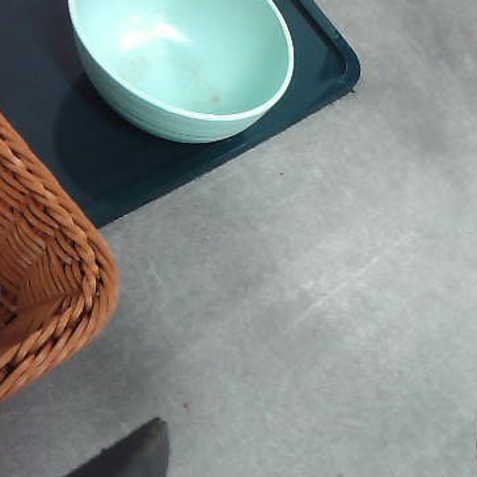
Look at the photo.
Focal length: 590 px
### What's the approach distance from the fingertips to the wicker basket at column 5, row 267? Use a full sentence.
The approach-axis offset between the TCP and the wicker basket at column 5, row 267 is 6.1 in.

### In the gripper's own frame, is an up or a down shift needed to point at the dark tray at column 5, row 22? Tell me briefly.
It's up in the gripper's frame.

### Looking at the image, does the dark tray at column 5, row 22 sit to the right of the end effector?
No.

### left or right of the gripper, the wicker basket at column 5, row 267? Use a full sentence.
Measured against the claw, the wicker basket at column 5, row 267 lies left.

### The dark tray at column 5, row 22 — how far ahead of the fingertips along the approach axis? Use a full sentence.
The approach-axis offset between the TCP and the dark tray at column 5, row 22 is 10.4 in.

